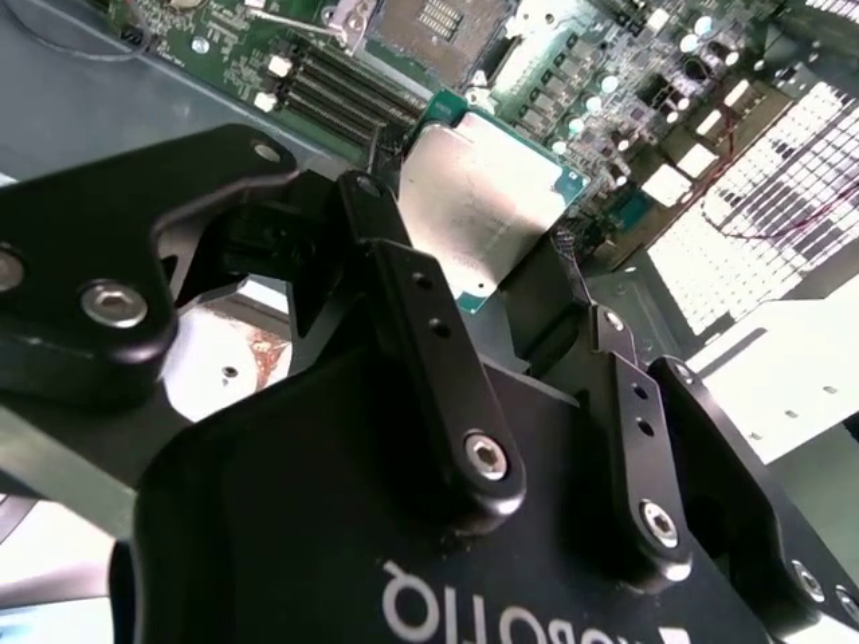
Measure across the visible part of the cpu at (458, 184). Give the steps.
Physical size ≈ 4.4 cm
Edge pixels: (412, 145), (531, 247)
Size in pixels = √((531 − 412)² + (247 − 145)²) = 157 px
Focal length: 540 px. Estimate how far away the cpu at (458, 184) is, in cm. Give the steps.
Depth = focal length × physical size / size in pixels = 540 × 4.4 / 157 = 15.1 cm
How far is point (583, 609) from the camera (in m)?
0.068
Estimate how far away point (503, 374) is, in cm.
9.7
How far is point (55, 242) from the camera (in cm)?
6.7
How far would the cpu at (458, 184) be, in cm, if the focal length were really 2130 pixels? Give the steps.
Depth = focal length × physical size / size in pixels = 2130 × 4.4 / 157 = 59.7 cm
